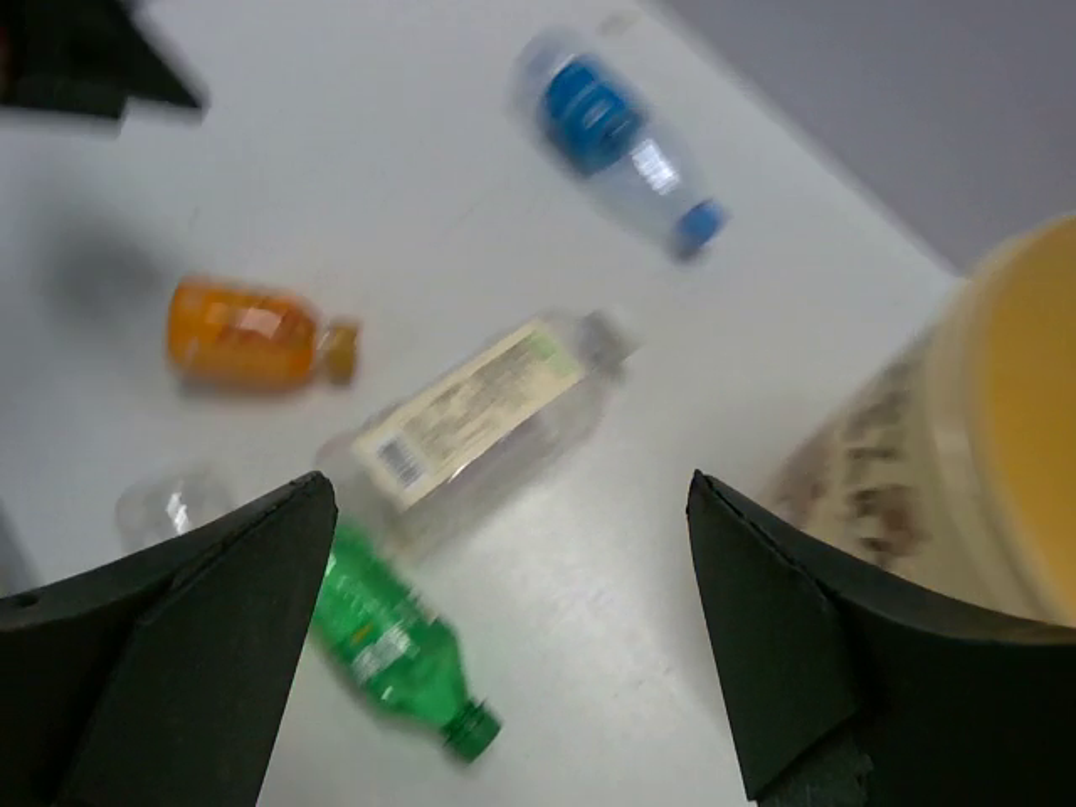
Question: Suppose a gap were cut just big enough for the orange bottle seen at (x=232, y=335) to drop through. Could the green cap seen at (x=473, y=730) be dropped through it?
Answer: yes

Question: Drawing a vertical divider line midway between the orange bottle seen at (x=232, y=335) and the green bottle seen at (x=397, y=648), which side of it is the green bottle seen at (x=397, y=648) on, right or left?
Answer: right

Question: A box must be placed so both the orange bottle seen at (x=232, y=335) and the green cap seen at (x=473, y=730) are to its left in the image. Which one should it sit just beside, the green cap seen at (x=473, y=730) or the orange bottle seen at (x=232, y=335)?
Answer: the green cap

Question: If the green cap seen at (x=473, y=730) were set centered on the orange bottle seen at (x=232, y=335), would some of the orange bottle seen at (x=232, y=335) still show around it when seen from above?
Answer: yes

